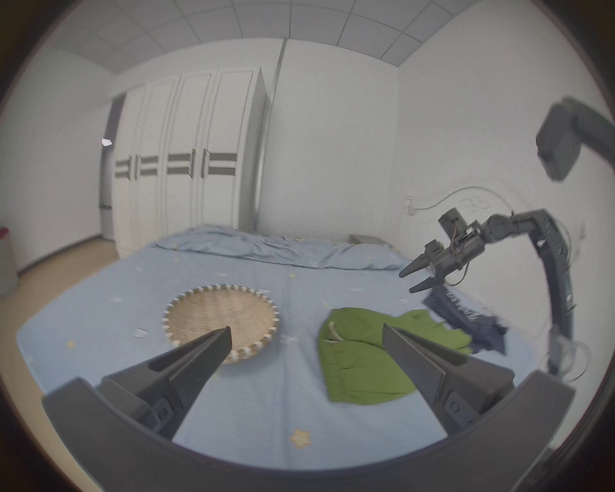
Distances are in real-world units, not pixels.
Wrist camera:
Length of the straight line joining point (409, 111) and point (268, 147)?
=> Measured in 3D, the distance from point (409, 111) to point (268, 147) is 1.65 m.
Checking: how far is point (367, 313) from my camera right now?
=> The estimated depth of point (367, 313) from the camera is 0.49 m.
what depth is point (292, 180) at
=> The z-distance from the camera to point (292, 180) is 1.79 m.
Point (186, 278) or point (337, 371): which one is farther away from the camera?
=> Of the pair point (186, 278) and point (337, 371), the one farther out is point (186, 278).
depth from camera for point (271, 119)
=> Relative to the camera, point (271, 119) sits at a depth of 1.55 m.
What's the distance between point (292, 180) and point (337, 371)?
=> The actual distance between point (292, 180) and point (337, 371) is close to 1.81 m.
How far back from the lens is point (409, 111)?
=> In camera coordinates, point (409, 111) has a depth of 1.35 m.
